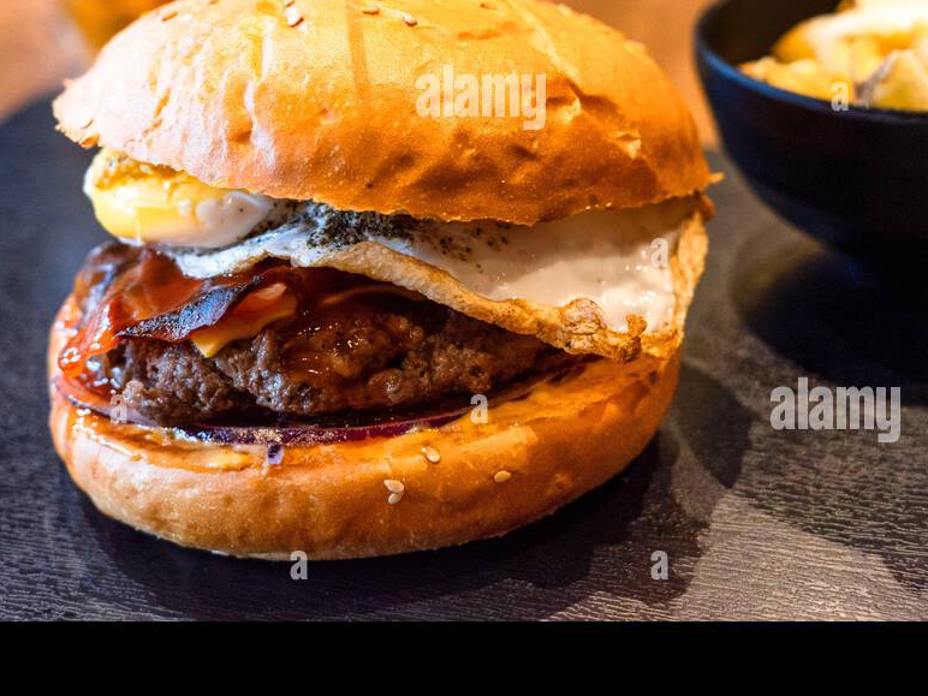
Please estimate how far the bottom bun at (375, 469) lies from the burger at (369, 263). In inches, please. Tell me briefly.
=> Approximately 1.4 inches.
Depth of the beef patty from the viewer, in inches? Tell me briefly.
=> Close to 14.4 inches.
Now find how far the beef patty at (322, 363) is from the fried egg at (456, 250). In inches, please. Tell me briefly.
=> Roughly 1.2 inches in a straight line.
